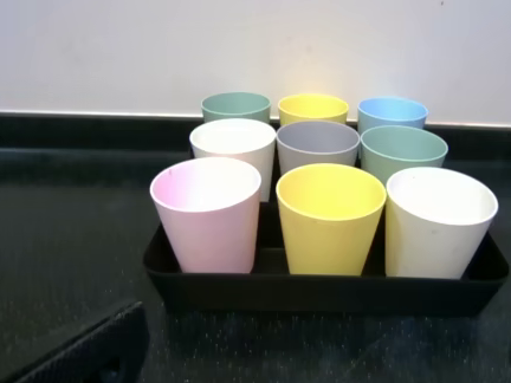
Operator: i wonder if the pink cup is wider than 37 millimeters
(Y/N)
Robot: Y
Operator: Measure how far the pink cup @ (211,214) and the tray @ (318,290) are from each other. (in millimeters) No need to be exact.
Robot: 89 millimeters
